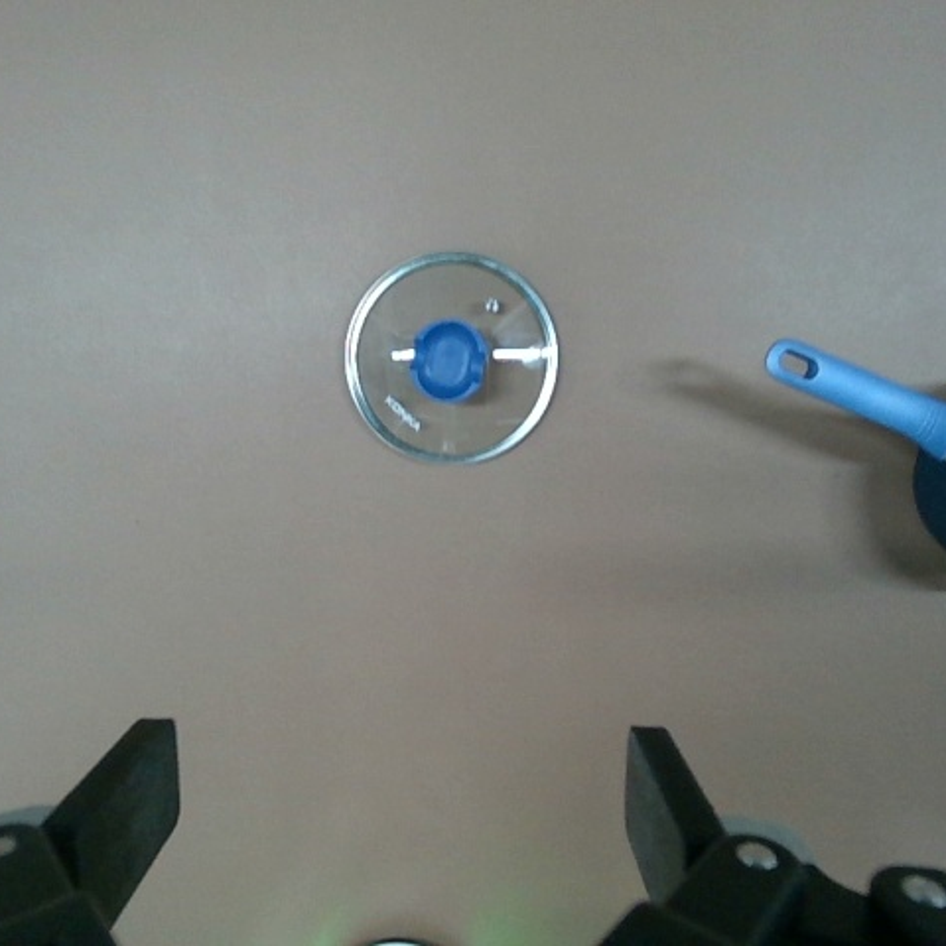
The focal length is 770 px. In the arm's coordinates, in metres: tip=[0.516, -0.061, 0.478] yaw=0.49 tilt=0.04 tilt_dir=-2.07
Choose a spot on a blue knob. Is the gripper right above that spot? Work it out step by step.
Blue knob: at (452, 353)
Where the gripper would land: (459, 491)
Gap right in the picture ≈ -0.002 m
Gap up in the picture ≈ 0.111 m
Picture right, in the arm's axes = (cos(yaw), sin(yaw)) = (cos(0.49), sin(0.49)) = (0.882, 0.471)
Picture up, in the arm's axes = (-sin(yaw), cos(yaw)) = (-0.471, 0.882)
Move = gap right × picture right + gap up × picture up = -0.002 × (0.882, 0.471) + 0.111 × (-0.471, 0.882) = (-0.054, 0.097) m
New position = tip + move = (0.516, -0.061) + (-0.054, 0.097) = (0.462, 0.036) m
Length of the move = √((-0.054)² + 0.097²) = 0.111 m
Lined up (within 0.02 m)? 0.111 ≥ 0.02, so no
